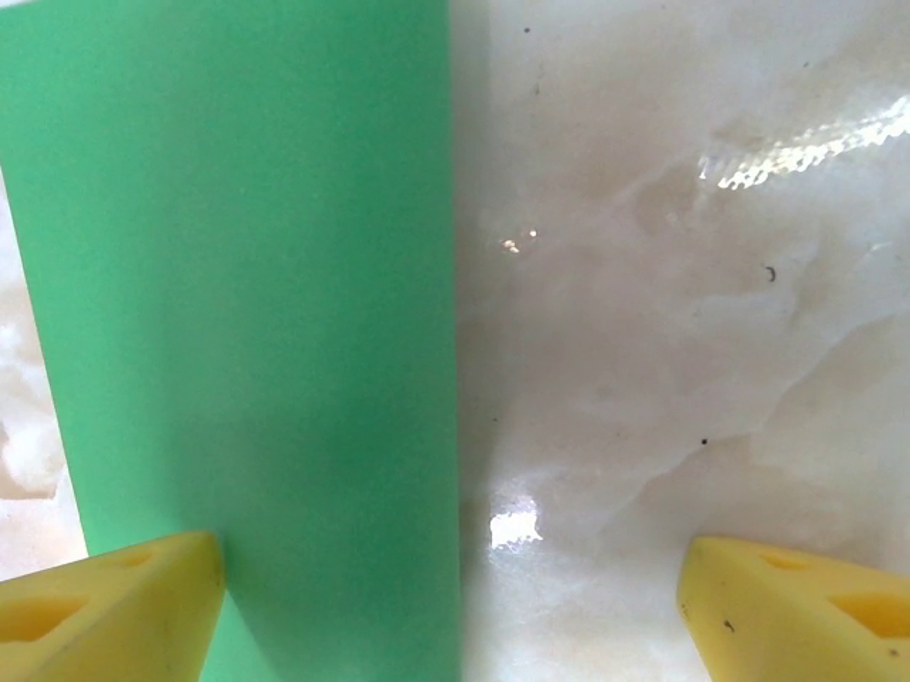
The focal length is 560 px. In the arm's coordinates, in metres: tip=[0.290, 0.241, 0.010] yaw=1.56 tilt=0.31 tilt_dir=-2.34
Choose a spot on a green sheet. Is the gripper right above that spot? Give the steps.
Green sheet: at (225, 169)
Spot straight below the gripper: (460, 554)
Offset right in the picture ≈ -0.033 m
Offset up in the picture ≈ 0.062 m
Picture right, in the arm's axes = (cos(yaw), sin(yaw)) = (cos(1.56), sin(1.56)) = (0.011, 1.000)
Picture up, in the arm's axes = (-sin(yaw), cos(yaw)) = (-1.000, 0.011)
Move = offset right × picture right + offset up × picture up = -0.033 × (0.011, 1.000) + 0.062 × (-1.000, 0.011) = (-0.062, -0.032) m
Goal = tip + move = (0.290, 0.241) + (-0.062, -0.032) = (0.228, 0.209) m
Length of the move = √((-0.062)² + (-0.032)²) = 0.070 m
Lined up (within 0.02 m)? 0.070 ≥ 0.02, so no
